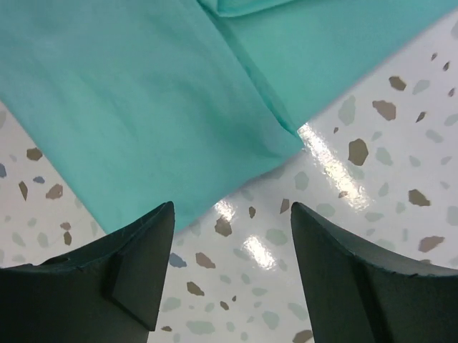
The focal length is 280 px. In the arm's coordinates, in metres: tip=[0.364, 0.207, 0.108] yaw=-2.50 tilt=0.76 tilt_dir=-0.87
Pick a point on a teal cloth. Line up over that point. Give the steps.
Teal cloth: pixel (131, 92)
Spot straight below the gripper: (238, 185)
Offset right in the picture ~ -0.089 m
Offset up in the picture ~ 0.075 m
Picture right, in the arm's axes = (cos(yaw), sin(yaw)) = (cos(-2.50), sin(-2.50)) = (-0.801, -0.598)
Picture up, in the arm's axes = (-sin(yaw), cos(yaw)) = (0.598, -0.801)
Move = offset right * picture right + offset up * picture up = -0.089 * (-0.801, -0.598) + 0.075 * (0.598, -0.801) = (0.116, -0.007) m
New position = tip + move = (0.364, 0.207) + (0.116, -0.007) = (0.480, 0.200) m
Length of the move = sqrt(0.116**2 + (-0.007)**2) = 0.116 m
Lined up before moving (within 0.02 m)? 0.116 >= 0.02, so no
